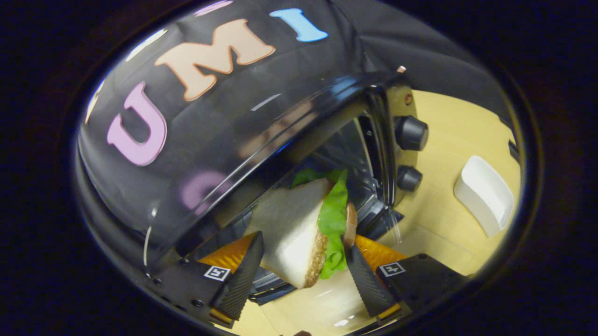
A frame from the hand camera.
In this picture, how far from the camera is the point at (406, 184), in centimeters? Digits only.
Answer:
13.5
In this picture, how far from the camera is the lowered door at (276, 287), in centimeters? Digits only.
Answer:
14.0
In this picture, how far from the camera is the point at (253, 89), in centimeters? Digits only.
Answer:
42.0
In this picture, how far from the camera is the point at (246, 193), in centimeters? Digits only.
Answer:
6.8
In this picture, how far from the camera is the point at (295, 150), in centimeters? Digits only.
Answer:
7.0
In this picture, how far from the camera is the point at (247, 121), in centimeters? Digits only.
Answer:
47.0
